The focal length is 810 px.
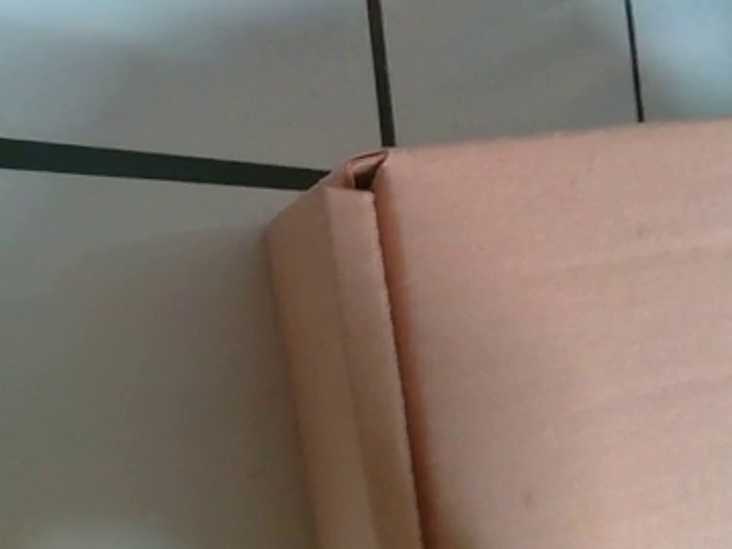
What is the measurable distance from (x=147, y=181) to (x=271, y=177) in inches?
0.89

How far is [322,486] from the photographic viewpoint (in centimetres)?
11.9

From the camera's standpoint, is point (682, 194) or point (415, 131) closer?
point (682, 194)

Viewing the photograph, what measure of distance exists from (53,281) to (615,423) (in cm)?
7.8

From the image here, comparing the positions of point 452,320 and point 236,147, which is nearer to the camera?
point 452,320

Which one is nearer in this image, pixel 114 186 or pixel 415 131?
pixel 114 186

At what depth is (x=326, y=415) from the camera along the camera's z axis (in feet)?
0.366

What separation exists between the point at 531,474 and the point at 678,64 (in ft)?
0.582

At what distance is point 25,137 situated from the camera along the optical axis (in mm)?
102

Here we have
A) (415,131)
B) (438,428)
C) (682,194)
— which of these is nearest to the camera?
(438,428)

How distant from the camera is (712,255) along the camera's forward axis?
126mm

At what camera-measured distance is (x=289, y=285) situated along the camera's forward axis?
0.392 feet

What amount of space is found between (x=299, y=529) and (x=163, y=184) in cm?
5.7

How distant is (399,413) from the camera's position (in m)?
0.099

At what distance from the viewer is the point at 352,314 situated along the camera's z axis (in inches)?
3.87

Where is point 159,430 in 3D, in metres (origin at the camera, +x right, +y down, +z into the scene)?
(-0.029, 0.022, 0.110)

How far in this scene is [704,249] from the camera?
0.410ft

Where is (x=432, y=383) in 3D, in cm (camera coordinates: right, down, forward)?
(0.8, 1.3, 9.9)

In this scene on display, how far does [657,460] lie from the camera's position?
11.6 centimetres

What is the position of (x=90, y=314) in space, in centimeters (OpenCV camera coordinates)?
(-3.7, 0.5, 10.5)

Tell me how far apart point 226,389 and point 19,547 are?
3.7 cm

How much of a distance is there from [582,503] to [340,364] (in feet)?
0.126

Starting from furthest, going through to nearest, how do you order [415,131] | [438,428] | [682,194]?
[415,131] → [682,194] → [438,428]
